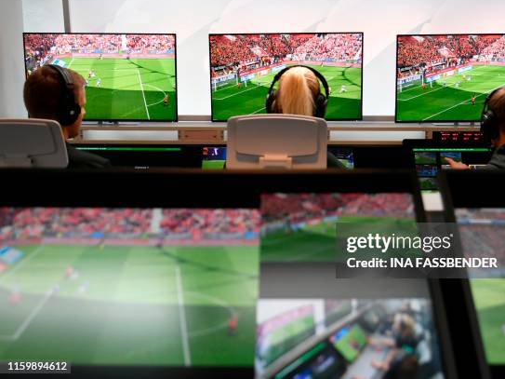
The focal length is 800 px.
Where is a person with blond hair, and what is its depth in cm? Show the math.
Pixel: (300, 98)
Opposite edges: (285, 69), (342, 168)
Span in pixels = √((342 - 285)² + (168 - 69)²) = 114 px
Physical span ≈ 42.8 cm
Distance from the camera = focal length × physical span / span in pixels = 800 × 42.8 / 114 = 300.4 cm
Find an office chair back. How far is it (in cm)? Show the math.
Pixel: (276, 142)
Opposite edges: (227, 142), (326, 142)
Span in pixels = 326 - 227 = 99 px
Physical span ≈ 31.9 cm
Distance from the camera = focal length × physical span / span in pixels = 800 × 31.9 / 99 = 257.8 cm
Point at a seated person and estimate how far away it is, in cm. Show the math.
Pixel: (61, 108)
Opposite edges: (40, 67), (92, 168)
Span in pixels = √((92 - 40)² + (168 - 67)²) = 114 px
Physical span ≈ 41.3 cm
Distance from the camera = focal length × physical span / span in pixels = 800 × 41.3 / 114 = 289.8 cm
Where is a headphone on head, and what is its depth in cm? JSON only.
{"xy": [494, 121], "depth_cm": 285.0}
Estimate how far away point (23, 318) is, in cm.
157.5
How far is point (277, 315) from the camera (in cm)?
155.7
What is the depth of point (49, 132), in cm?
254.7
